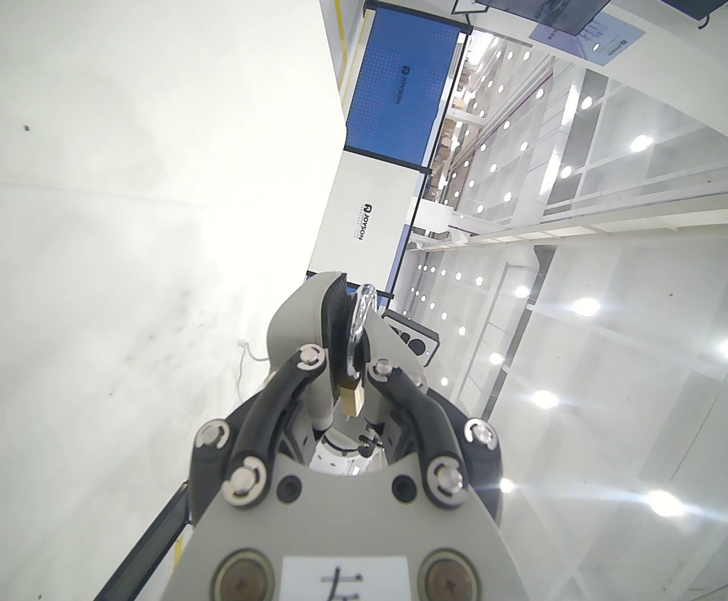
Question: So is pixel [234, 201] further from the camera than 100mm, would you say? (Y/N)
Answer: Y.

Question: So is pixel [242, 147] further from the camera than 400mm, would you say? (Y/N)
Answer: N.

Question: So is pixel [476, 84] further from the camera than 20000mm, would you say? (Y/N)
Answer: N.

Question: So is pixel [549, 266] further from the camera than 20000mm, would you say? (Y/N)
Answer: N.

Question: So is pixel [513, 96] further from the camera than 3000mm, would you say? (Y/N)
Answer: Y.

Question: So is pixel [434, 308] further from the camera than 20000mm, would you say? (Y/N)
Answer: N.

